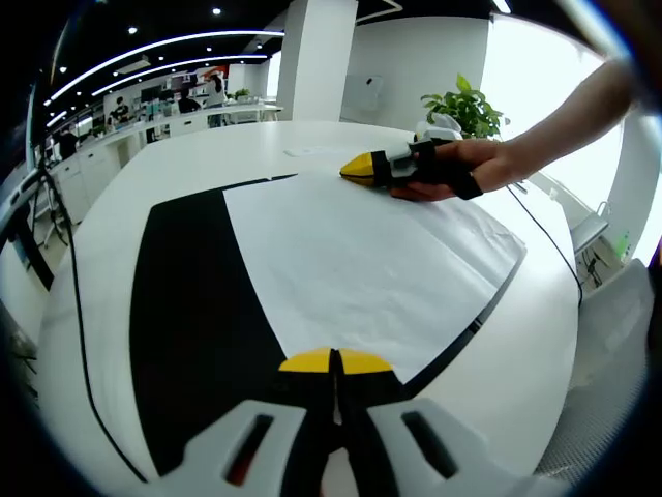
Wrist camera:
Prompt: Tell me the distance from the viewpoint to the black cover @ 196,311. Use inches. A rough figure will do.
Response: 5

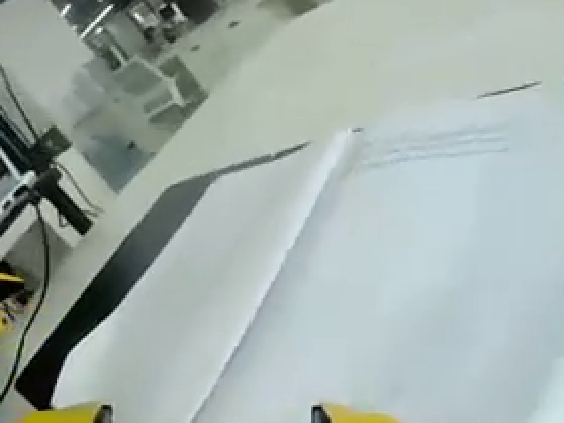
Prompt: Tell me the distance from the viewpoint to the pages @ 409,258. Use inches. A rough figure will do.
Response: 8

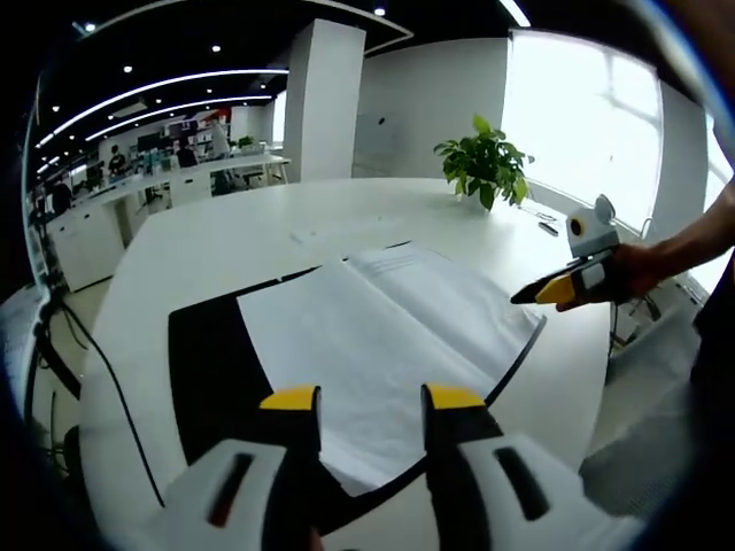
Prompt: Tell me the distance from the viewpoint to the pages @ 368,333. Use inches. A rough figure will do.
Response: 11

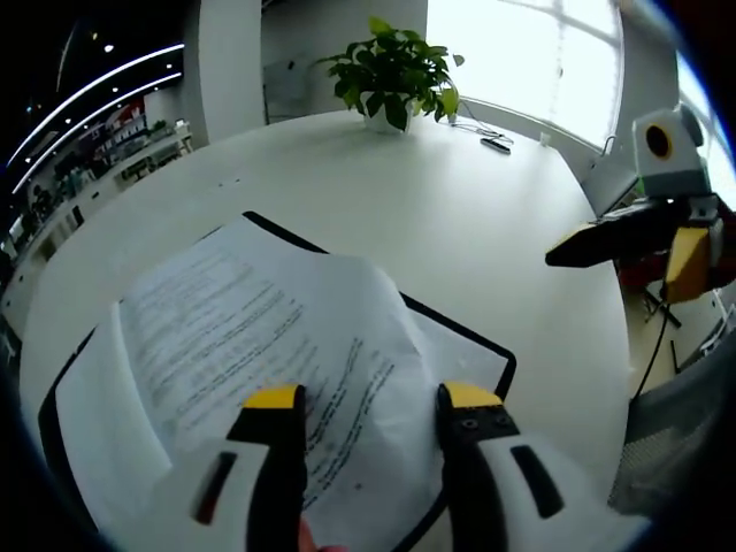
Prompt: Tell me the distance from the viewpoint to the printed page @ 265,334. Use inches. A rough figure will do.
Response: 6

